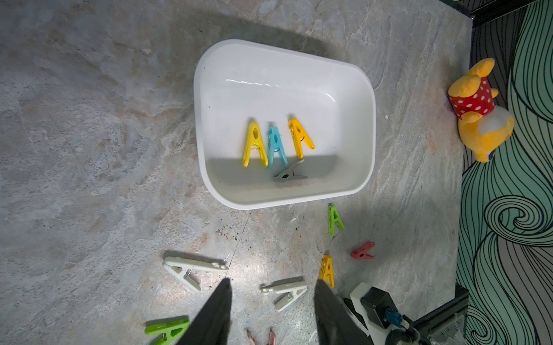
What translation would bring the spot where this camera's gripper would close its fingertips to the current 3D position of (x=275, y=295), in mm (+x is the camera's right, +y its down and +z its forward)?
(4, 127, 211)

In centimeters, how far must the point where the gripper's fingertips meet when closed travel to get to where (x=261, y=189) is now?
18.7

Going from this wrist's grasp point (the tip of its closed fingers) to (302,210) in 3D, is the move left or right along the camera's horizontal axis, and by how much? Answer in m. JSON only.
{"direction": "right", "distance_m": 0.049}

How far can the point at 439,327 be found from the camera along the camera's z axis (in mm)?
510

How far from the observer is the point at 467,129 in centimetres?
46.0

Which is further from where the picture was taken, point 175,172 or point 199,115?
point 175,172

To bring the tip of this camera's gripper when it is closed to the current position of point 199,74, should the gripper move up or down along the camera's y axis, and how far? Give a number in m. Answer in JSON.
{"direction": "up", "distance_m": 0.141}

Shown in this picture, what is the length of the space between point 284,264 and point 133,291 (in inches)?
7.89

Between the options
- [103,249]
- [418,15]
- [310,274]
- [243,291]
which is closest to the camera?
[103,249]

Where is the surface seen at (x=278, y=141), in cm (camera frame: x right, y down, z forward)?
(0.8, -4.7, 28.2)

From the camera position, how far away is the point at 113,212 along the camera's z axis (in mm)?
215

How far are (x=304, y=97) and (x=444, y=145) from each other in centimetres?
41.9

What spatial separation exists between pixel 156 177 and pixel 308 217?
8.94 inches

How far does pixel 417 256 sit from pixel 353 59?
1.444 feet

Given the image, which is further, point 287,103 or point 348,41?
point 348,41

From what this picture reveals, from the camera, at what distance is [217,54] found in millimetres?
193

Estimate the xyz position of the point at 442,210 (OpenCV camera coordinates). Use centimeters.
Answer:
(43.4, 8.2, 49.4)

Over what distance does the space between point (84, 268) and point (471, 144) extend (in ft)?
2.461

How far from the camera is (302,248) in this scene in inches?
12.74

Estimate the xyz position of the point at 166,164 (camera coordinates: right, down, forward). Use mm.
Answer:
(-128, -14, 234)

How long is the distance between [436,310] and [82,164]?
2.568 feet

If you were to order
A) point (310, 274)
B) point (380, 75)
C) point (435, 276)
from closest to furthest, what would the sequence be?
point (310, 274)
point (380, 75)
point (435, 276)

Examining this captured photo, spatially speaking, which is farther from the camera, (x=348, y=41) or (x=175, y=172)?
(x=348, y=41)

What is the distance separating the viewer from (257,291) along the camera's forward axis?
0.294 metres

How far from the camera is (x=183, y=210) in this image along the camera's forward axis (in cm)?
24.5

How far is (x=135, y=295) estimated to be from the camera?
0.752 feet

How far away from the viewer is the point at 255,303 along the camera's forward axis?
294 millimetres
